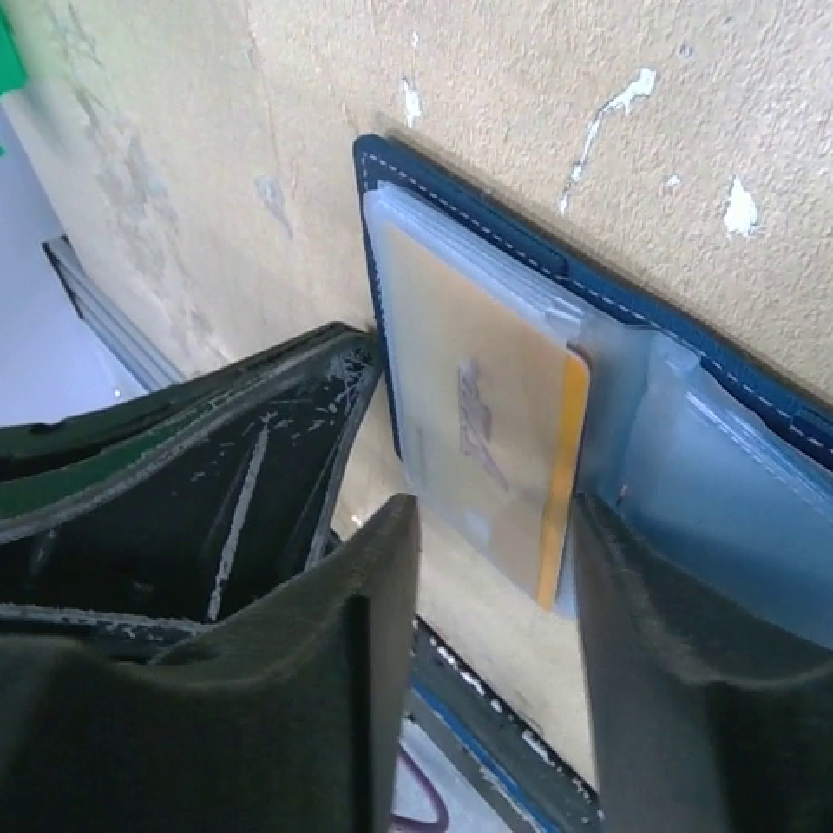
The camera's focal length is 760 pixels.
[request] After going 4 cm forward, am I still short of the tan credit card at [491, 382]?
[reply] No.
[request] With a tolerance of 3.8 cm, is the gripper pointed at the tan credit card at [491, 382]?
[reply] Yes.
